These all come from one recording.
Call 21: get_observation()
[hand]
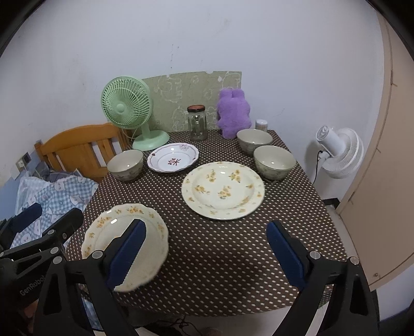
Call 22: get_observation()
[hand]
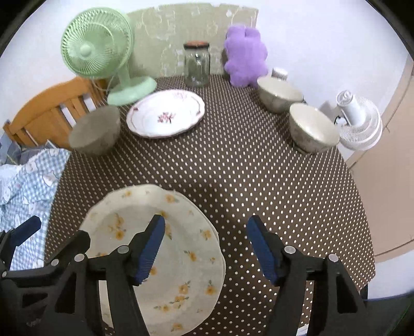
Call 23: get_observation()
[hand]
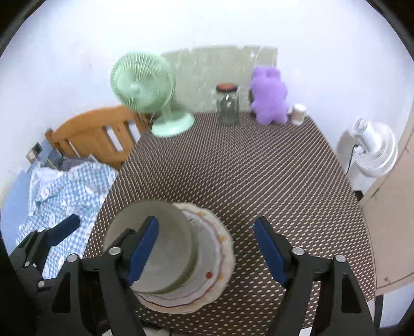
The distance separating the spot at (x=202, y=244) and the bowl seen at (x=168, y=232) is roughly 9 centimeters.
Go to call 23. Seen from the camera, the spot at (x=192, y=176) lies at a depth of 40 centimeters.
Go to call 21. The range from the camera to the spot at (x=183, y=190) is 38 centimeters.
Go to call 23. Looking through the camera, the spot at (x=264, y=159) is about 41 centimeters away.
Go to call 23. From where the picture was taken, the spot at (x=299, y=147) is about 42 centimeters away.
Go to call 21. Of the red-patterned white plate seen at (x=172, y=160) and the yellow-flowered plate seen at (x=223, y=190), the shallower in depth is the yellow-flowered plate.
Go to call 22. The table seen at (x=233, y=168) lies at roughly 27 centimeters from the camera.
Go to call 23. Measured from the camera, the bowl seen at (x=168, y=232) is 18 centimeters away.
